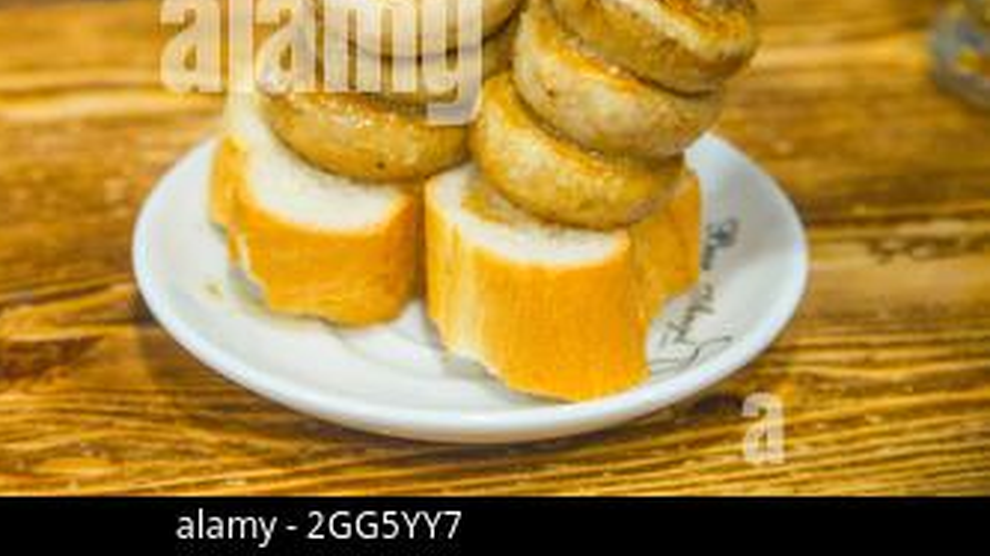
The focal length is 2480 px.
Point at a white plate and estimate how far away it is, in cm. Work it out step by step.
Location: (414, 352)
Edge pixels: (170, 328), (795, 304)
Span in the image = sqrt((795 - 170)^2 + (328 - 304)^2) = 625 px
True span ≈ 14.0 cm
Depth = focal length * true span / span in the image = 2480 * 14.0 / 625 = 55.6 cm
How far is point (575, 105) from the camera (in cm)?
52.9
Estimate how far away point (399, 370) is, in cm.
55.3
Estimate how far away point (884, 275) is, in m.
0.59
